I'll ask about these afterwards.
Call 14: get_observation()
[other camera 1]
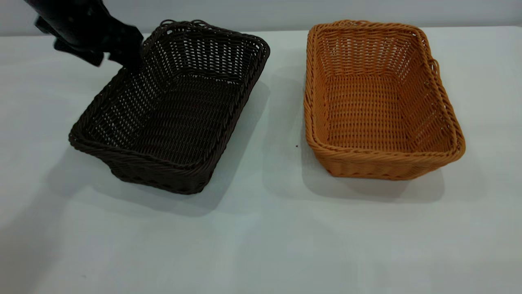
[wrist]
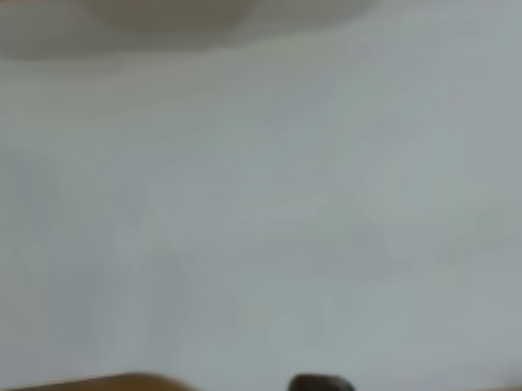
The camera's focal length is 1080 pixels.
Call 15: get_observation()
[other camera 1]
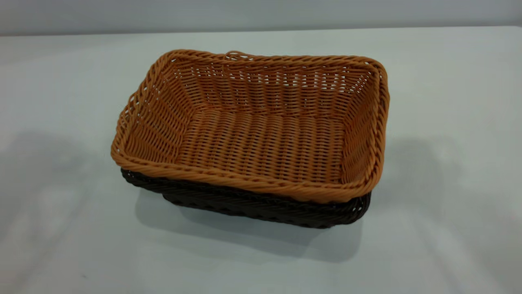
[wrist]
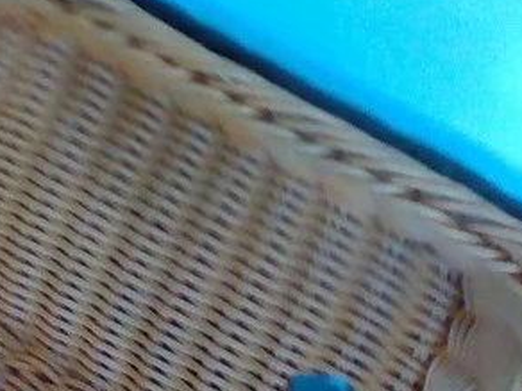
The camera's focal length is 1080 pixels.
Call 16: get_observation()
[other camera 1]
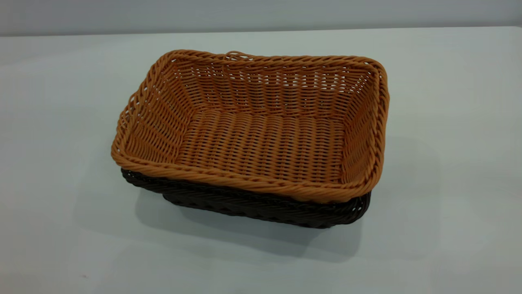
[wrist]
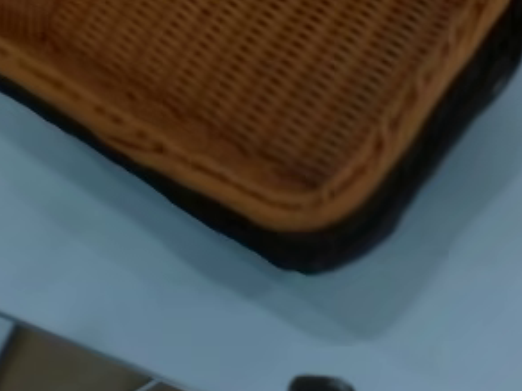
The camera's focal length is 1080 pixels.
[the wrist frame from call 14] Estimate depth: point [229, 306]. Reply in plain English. Point [229, 306] is at a depth of 46 cm.
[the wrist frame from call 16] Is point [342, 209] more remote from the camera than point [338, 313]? No
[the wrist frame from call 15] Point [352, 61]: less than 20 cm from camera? No
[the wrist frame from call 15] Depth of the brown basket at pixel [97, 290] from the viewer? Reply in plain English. By my estimate, the brown basket at pixel [97, 290] is 48 cm from the camera.
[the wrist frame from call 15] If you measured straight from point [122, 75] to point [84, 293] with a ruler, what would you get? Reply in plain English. Between point [122, 75] and point [84, 293], the distance is 10 cm.
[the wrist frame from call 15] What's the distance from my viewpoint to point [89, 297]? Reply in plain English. The z-distance from the camera to point [89, 297] is 48 cm.
